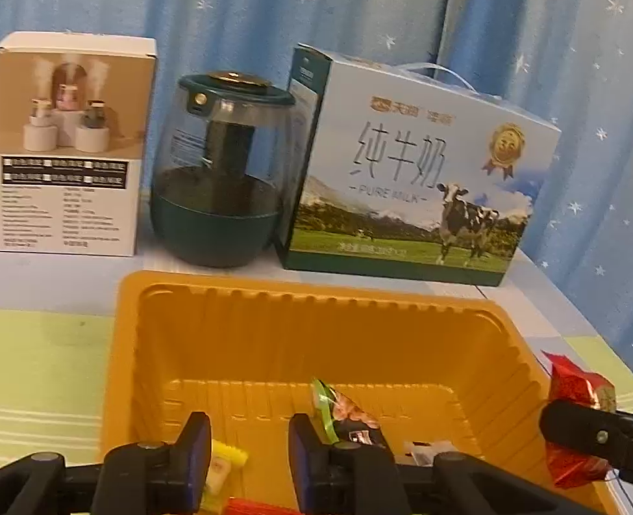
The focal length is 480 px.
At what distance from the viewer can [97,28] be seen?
0.619 metres

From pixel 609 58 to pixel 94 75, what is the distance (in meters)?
0.706

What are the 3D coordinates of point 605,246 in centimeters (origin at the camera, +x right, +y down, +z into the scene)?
(51.8, -3.2, 75.5)

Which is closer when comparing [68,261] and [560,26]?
[68,261]

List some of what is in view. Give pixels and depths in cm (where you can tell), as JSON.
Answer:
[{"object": "orange plastic tray", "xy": [265, 291], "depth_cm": 29.2}, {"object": "humidifier box", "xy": [71, 155], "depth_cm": 35.4}, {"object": "green-ended packet", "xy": [340, 408], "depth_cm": 27.9}, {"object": "dark green glass jar", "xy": [223, 174]}, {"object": "pure-milk carton", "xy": [421, 174], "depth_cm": 45.7}]

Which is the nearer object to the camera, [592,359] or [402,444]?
[402,444]

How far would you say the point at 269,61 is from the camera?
2.270 feet

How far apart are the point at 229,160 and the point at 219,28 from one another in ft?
1.095

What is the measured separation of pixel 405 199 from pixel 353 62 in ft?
0.463

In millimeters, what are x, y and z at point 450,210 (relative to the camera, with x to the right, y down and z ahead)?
(138, -50, 487)

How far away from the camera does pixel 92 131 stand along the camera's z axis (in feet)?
1.155

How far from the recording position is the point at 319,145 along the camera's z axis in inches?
16.41

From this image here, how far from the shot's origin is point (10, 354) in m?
0.274

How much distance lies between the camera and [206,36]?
632mm

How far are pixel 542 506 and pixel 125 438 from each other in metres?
0.166

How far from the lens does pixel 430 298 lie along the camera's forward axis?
1.101 feet

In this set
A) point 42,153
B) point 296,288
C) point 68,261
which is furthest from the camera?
point 68,261

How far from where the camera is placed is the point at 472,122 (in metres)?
0.444
